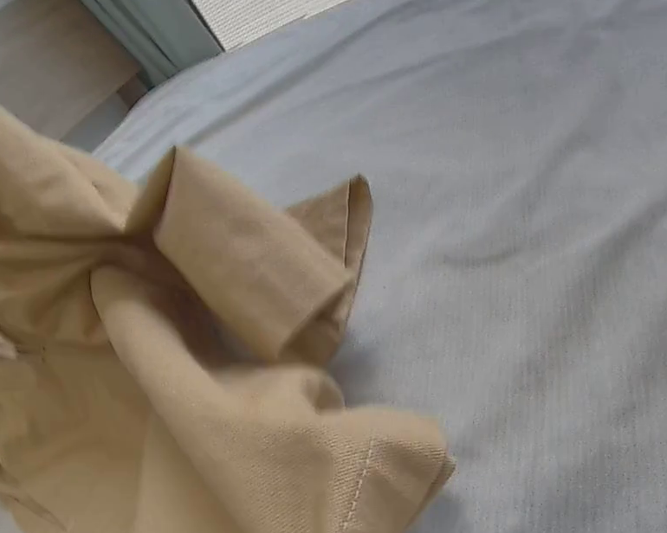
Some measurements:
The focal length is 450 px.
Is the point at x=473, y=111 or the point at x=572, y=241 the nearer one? the point at x=572, y=241
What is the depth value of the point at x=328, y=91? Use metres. roughly 0.520 m
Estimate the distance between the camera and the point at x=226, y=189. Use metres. roughly 0.176 m
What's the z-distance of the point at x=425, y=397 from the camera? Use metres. roughly 0.184 m
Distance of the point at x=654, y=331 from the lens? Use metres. roughly 0.152 m
